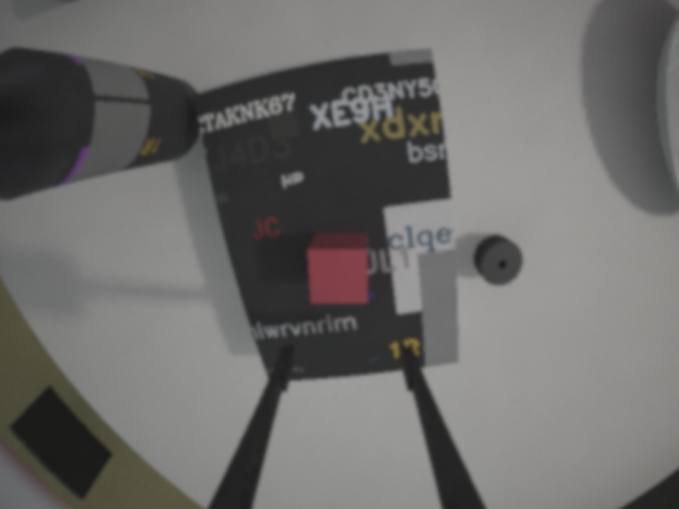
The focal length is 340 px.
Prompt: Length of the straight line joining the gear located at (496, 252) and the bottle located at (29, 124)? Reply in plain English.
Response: Close to 23.4 cm.

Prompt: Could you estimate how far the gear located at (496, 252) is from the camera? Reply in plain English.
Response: The camera is 19.4 cm from the gear located at (496, 252).

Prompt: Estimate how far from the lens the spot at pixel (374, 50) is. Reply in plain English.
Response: I'd estimate 17.7 cm.

